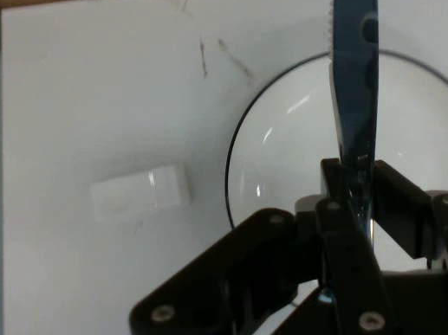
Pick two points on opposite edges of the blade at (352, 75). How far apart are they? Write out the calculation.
Physical size ≈ 1.5 cm
Edges: (332, 75), (377, 75)
Size in the image = 377 − 332 = 45 px
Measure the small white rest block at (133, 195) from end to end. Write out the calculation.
Physical size ≈ 7.4 cm
Edges: (93, 205), (187, 182)
Size in the image = √((187 − 93)² + (205 − 182)²) = 97 px
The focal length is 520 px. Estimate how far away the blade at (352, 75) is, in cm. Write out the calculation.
Depth = focal length × physical size / size in the image = 520 × 1.5 / 45 = 17.3 cm
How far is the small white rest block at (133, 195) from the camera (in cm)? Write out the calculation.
Depth = focal length × physical size / size in the image = 520 × 7.4 / 97 = 39.7 cm
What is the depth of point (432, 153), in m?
0.385
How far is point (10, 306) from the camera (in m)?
0.438
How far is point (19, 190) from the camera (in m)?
0.443
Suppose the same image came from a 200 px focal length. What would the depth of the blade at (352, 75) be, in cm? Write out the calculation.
Depth = focal length × physical size / size in the image = 200 × 1.5 / 45 = 6.7 cm
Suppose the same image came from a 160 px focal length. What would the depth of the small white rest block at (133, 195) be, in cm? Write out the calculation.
Depth = focal length × physical size / size in the image = 160 × 7.4 / 97 = 12.2 cm
